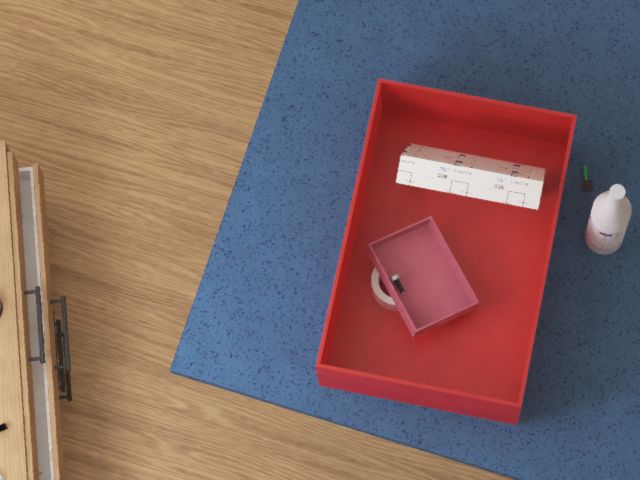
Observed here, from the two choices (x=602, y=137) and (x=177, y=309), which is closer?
(x=602, y=137)

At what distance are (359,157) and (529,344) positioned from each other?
0.573 metres

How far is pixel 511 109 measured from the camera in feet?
14.378

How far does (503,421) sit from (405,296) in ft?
1.028

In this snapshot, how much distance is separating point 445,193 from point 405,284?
231 millimetres

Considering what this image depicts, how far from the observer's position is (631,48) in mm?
4571

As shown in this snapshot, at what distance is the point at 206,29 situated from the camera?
5.401 metres

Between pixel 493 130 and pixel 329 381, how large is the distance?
633 mm

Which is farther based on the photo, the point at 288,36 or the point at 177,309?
the point at 177,309

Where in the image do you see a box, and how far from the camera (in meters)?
(471, 176), 4.286 meters

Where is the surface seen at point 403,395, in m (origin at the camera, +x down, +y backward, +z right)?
(0.304, -4.317, 0.163)

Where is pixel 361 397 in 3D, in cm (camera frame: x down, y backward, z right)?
(31.3, -438.7, 8.3)

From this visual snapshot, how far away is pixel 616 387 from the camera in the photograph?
437.2cm

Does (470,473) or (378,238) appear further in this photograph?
(470,473)

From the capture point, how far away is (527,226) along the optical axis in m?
4.469

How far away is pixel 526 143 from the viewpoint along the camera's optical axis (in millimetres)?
4519

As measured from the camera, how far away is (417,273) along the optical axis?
439.6 centimetres

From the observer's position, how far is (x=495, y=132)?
4.528 metres
